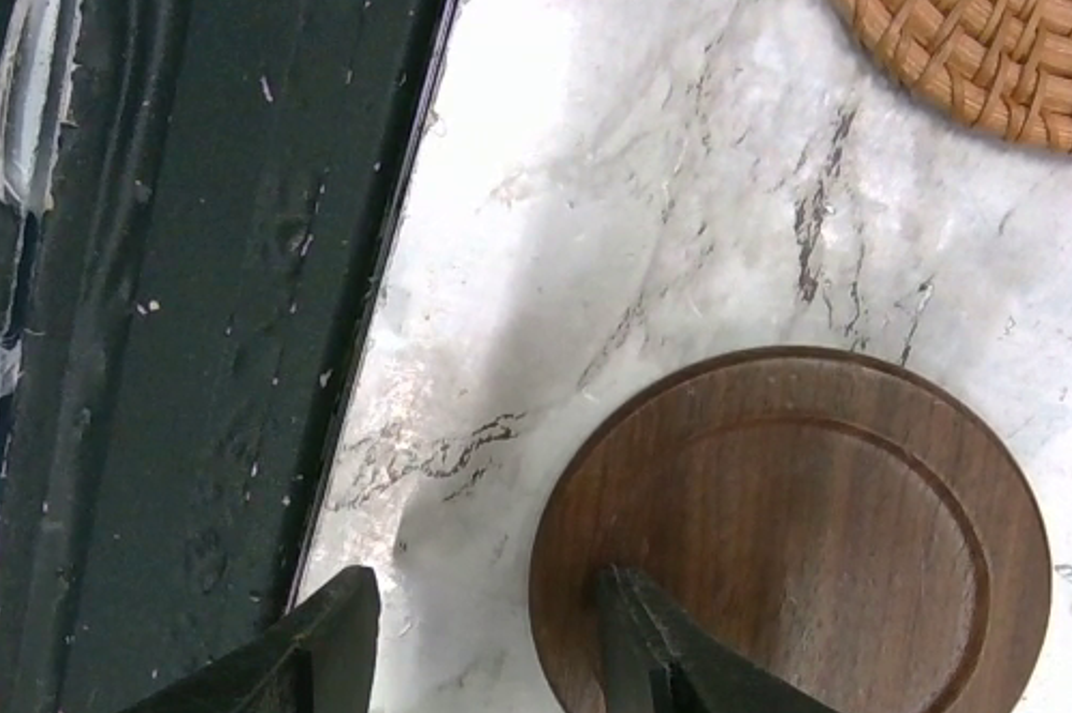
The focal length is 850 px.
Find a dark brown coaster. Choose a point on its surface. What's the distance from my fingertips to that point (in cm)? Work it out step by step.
Where the fingertips would meet: pixel (487, 582), depth ~ 14.9 cm
Dark brown coaster: pixel (826, 507), depth ~ 14.5 cm
Forward = object depth - fingertip depth = 14.5 - 14.9 = -0.4 cm
Right of the fingertips ~ 5.8 cm
Down from the fingertips ~ -1.3 cm
Total distance = sqrt(forward**2 + right**2 + down**2) = sqrt((-0.4)**2 + 5.8**2 + (-1.3)**2) = 6.0 cm
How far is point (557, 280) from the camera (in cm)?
14.7
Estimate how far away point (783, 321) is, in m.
0.14
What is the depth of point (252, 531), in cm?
16.6
